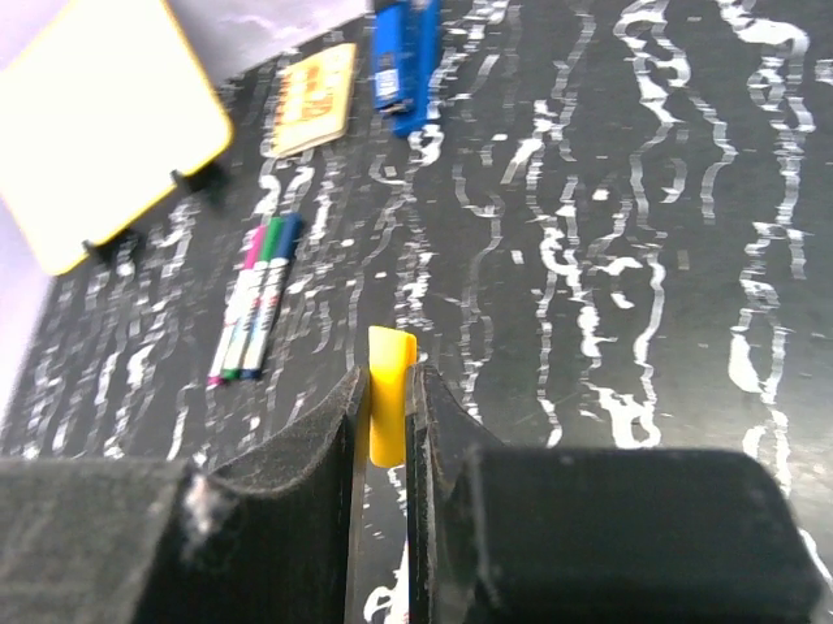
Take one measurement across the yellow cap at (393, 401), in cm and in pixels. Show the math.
Physical span ~ 4.1 cm
Endpoints: (393, 329), (393, 466)
Apparent span = 466 - 329 = 137 px
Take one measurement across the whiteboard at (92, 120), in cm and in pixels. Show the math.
Physical span ~ 21.8 cm
Endpoints: (33, 42), (154, 202)
Apparent span = sqrt((154 - 33)**2 + (202 - 42)**2) = 201 px
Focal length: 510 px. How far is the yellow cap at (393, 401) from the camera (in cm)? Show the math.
Depth = focal length * physical span / apparent span = 510 * 4.1 / 137 = 15.3 cm
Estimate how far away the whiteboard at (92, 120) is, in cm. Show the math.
Depth = focal length * physical span / apparent span = 510 * 21.8 / 201 = 55.3 cm
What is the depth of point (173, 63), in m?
0.496
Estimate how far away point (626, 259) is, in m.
0.277
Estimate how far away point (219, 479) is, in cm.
3.2
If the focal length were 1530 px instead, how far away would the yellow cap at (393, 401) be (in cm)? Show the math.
Depth = focal length * physical span / apparent span = 1530 * 4.1 / 137 = 45.8 cm
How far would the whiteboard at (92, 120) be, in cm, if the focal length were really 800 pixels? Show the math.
Depth = focal length * physical span / apparent span = 800 * 21.8 / 201 = 86.8 cm
